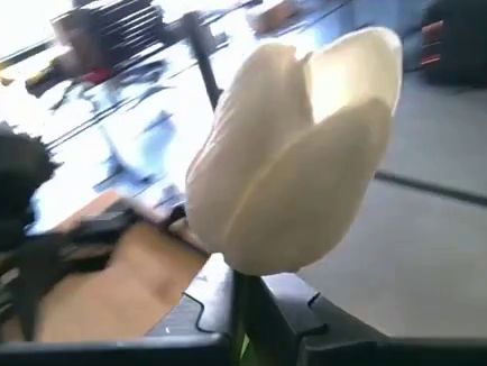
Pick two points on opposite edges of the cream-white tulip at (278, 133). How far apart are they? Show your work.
Real size ≈ 3.6 cm
Edge pixels: (218, 105), (371, 177)
Size in the image = √((371 - 218)² + (177 - 105)²) = 169 px
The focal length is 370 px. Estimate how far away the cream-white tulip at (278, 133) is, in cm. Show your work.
Distance = focal length · real size / size in the image = 370 · 3.6 / 169 = 7.9 cm
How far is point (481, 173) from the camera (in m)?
1.78
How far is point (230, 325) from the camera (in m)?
0.06
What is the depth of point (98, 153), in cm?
307.2
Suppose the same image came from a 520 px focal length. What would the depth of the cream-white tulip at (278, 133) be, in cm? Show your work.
Distance = focal length · real size / size in the image = 520 · 3.6 / 169 = 11.1 cm
